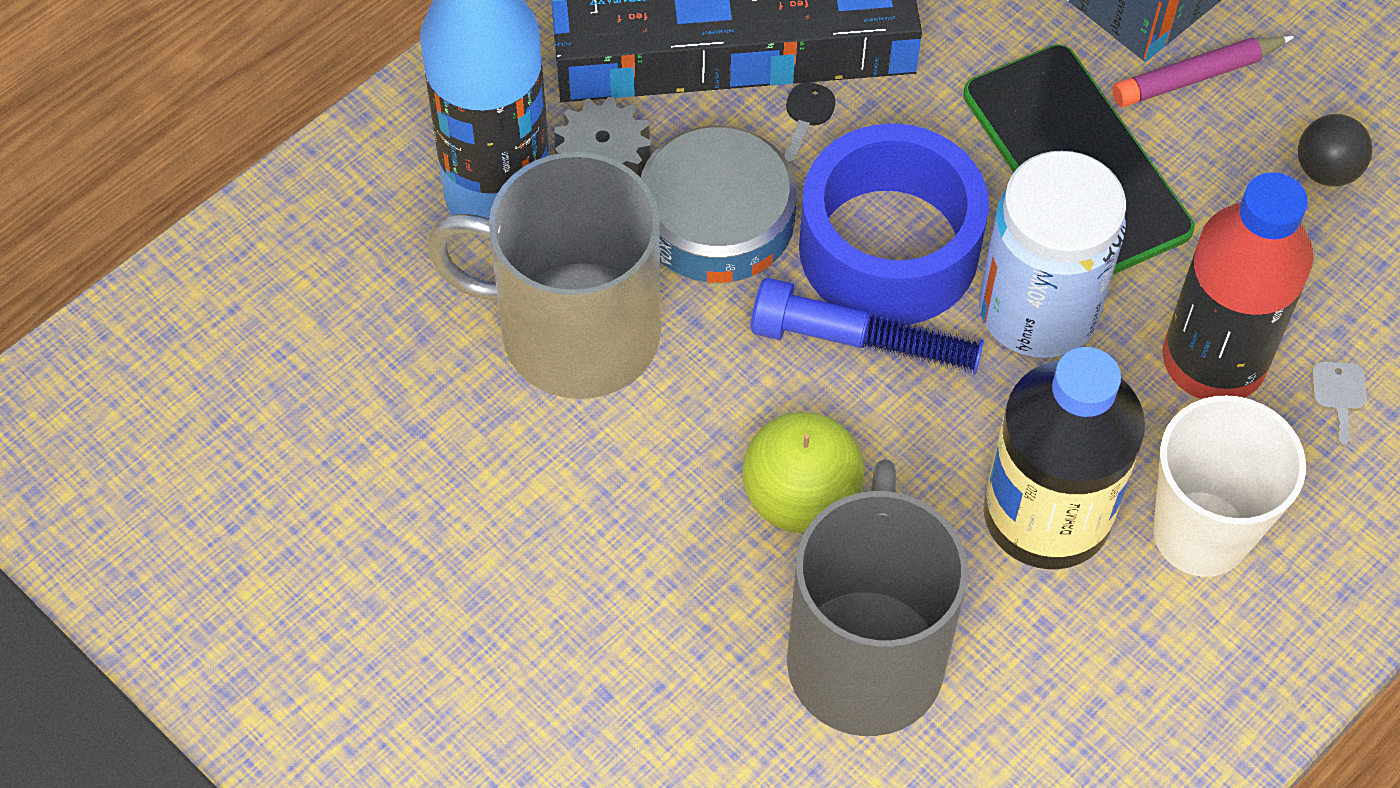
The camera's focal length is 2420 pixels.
the point at (1201, 408) depth	1.18 m
camera depth of the can located at (721, 203)	1.29 m
sensor-to-bottle located at (1063, 460) distance	1.14 m
the mug located at (874, 593) depth	1.22 m
the point at (179, 114) to the point at (989, 385) depth separation	1.14 m
the bolt located at (853, 327) distance from viewpoint	1.27 m
viewer distance to the point at (483, 578)	1.22 m
range to the point at (67, 717)	1.17 m
